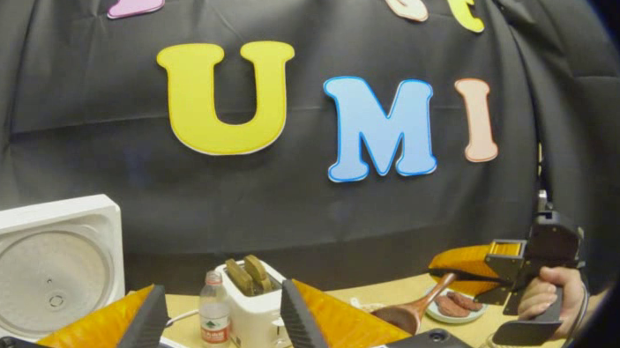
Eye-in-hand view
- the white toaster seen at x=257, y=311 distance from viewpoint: 18.6 inches
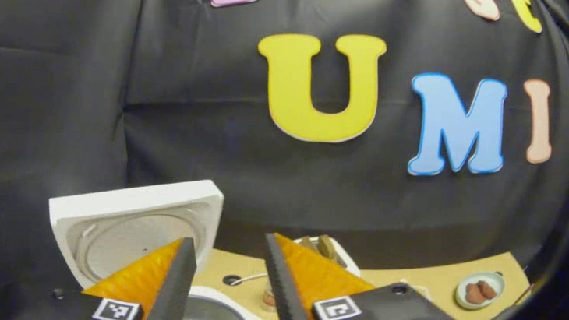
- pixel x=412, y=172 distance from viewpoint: 26.0 inches
